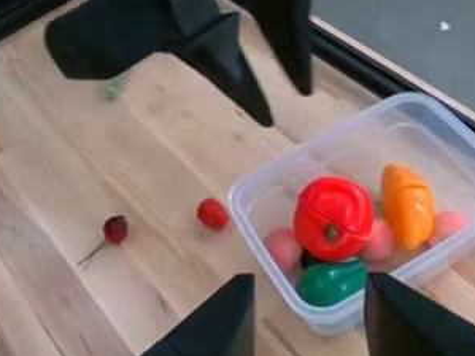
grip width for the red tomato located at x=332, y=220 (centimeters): 5.3
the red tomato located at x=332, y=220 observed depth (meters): 0.354
